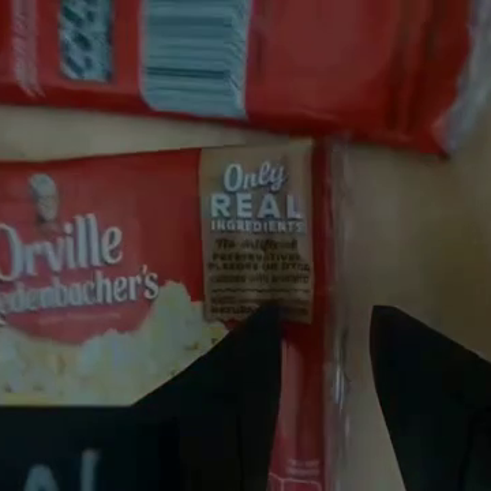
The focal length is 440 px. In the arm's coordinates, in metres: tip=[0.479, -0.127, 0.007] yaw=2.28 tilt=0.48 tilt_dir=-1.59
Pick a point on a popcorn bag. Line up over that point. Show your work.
Popcorn bag: at (81, 268)
Where the gripper would land: (333, 326)
Error right in the picture: about -0.066 m
Error up in the picture: about 0.014 m
Picture right, in the arm's axes = (cos(yaw), sin(yaw)) = (cos(2.28), sin(2.28)) = (-0.651, 0.759)
Picture up, in the arm's axes = (-sin(yaw), cos(yaw)) = (-0.759, -0.651)
Move = error right * picture right + error up * picture up = -0.066 * (-0.651, 0.759) + 0.014 * (-0.759, -0.651) = (0.032, -0.059) m
Goal = tip + move = (0.479, -0.127) + (0.032, -0.059) = (0.511, -0.186) m
Length of the move = sqrt(0.032^2 + (-0.059)^2) = 0.067 m
Lined up already (within 0.02 m)? 0.067 >= 0.02, so no
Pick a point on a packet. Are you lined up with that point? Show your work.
Packet: at (368, 68)
Where the gripper would land: (333, 326)
Error right in the picture: about 0.012 m
Error up in the picture: about 0.058 m
Picture right, in the arm's axes = (cos(yaw), sin(yaw)) = (cos(2.28), sin(2.28)) = (-0.651, 0.759)
Picture up, in the arm's axes = (-sin(yaw), cos(yaw)) = (-0.759, -0.651)
Move = error right * picture right + error up * picture up = 0.012 * (-0.651, 0.759) + 0.058 * (-0.759, -0.651) = (-0.052, -0.029) m
Goal = tip + move = (0.479, -0.127) + (-0.052, -0.029) = (0.427, -0.156) m
Length of the move = sqrt((-0.052)^2 + (-0.029)^2) = 0.060 m
Lined up (within 0.02 m)? 0.060 >= 0.02, so no
